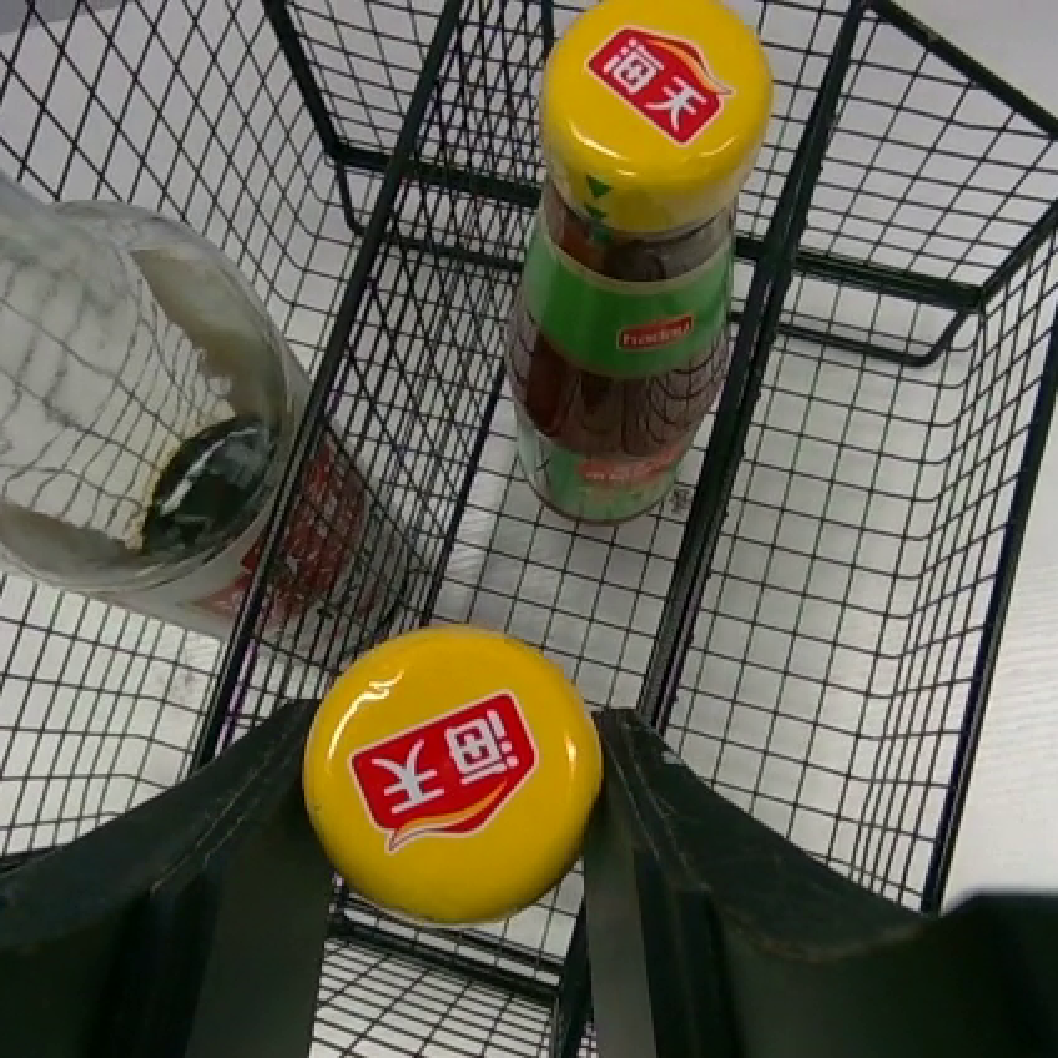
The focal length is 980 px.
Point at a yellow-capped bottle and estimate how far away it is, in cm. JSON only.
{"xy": [657, 86], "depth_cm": 13.5}
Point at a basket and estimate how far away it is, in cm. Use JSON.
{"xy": [717, 635], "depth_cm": 34.1}
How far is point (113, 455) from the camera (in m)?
0.148
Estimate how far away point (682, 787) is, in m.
0.103
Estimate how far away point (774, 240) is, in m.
0.205
